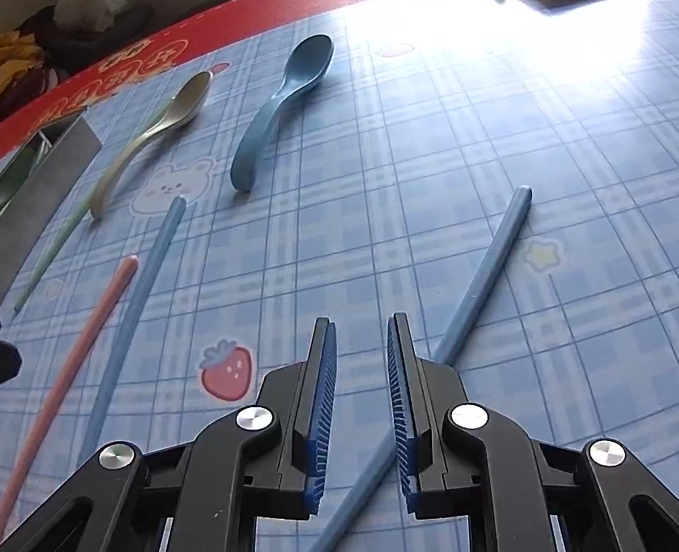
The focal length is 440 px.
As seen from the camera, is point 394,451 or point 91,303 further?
point 91,303

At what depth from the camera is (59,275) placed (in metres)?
0.26

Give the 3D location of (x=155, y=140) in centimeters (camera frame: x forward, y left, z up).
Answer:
(32.6, 14.9, 10.5)

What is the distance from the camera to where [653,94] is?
19.0cm

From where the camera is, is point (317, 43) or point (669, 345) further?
point (317, 43)

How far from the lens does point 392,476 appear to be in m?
0.13

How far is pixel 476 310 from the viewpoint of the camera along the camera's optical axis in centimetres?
15.6

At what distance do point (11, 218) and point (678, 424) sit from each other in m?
0.41

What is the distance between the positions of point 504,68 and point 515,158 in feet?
0.29

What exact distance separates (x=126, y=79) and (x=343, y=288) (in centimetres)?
46.1

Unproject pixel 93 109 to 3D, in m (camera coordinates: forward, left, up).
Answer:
(0.442, 0.294, 0.187)

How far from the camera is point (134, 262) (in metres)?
0.23

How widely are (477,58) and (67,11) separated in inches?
47.70

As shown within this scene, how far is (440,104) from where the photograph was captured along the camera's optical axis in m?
0.24

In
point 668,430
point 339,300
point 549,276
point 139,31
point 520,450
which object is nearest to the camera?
point 520,450

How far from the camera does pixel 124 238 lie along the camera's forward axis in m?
0.26

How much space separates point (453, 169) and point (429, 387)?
0.14 metres

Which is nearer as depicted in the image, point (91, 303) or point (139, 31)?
point (91, 303)

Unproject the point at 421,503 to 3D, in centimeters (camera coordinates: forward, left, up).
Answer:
(6.9, -1.4, -3.9)

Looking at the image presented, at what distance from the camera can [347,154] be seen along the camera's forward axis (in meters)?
0.24

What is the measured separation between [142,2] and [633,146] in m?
1.41

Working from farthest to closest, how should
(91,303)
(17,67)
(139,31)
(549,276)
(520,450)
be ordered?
(139,31)
(17,67)
(91,303)
(549,276)
(520,450)

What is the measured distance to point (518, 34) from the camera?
10.39 inches
